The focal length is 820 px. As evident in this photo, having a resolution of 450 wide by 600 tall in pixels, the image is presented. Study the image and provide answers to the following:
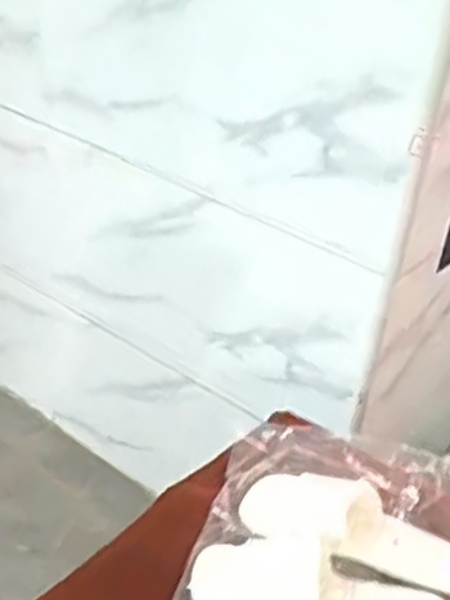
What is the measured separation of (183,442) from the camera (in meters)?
1.779

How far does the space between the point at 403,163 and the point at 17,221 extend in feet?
3.666

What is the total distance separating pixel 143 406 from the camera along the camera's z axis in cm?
183.3

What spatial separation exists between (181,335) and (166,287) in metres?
0.113

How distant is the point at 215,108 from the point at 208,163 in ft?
0.381

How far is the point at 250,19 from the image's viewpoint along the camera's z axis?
1284 mm

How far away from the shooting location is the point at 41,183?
1896mm

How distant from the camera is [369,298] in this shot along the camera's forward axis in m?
1.353

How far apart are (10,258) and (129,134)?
618 millimetres

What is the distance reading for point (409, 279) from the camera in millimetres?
1321

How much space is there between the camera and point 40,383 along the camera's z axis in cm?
204.7

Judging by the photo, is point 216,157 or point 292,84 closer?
point 292,84

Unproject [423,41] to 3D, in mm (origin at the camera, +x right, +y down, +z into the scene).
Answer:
(260, -336, 1104)

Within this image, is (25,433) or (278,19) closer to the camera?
(278,19)

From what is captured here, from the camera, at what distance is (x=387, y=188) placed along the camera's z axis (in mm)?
1221

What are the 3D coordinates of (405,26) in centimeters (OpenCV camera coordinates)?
(23.8, -35.9, 111.6)

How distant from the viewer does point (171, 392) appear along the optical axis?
1.797 meters

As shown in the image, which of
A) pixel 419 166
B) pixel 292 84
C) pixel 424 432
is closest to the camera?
pixel 419 166

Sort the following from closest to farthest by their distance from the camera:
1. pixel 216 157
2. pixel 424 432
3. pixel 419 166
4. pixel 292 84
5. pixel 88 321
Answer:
pixel 419 166
pixel 292 84
pixel 216 157
pixel 424 432
pixel 88 321

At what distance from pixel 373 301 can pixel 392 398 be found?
220 mm

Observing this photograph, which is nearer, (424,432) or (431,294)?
(431,294)

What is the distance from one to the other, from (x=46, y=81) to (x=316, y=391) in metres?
0.805

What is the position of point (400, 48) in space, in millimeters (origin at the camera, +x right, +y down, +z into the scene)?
(236, -336, 1134)
